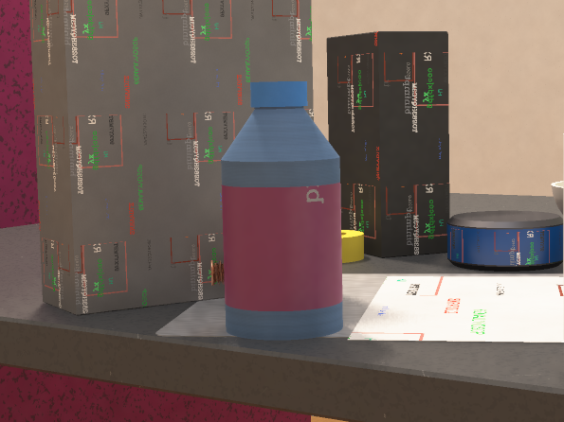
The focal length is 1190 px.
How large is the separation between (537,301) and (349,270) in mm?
181

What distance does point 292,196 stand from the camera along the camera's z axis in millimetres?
605

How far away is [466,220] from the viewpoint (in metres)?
0.84

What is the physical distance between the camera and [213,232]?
73.6 centimetres

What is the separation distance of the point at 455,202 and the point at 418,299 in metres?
0.63

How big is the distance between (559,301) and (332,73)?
13.30 inches

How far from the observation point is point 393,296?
2.401 feet

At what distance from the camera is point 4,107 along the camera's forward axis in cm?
118.2

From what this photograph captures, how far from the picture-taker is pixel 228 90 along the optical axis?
0.73 m

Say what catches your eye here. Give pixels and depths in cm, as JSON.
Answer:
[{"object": "can", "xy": [505, 240], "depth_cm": 81.9}, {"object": "box", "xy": [391, 138], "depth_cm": 90.1}]

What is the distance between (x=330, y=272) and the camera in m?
0.62

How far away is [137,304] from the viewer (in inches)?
28.08

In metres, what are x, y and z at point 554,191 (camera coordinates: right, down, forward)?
(0.222, -0.016, 0.963)

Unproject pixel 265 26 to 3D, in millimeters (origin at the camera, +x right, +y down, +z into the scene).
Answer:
(-10, -116, 743)
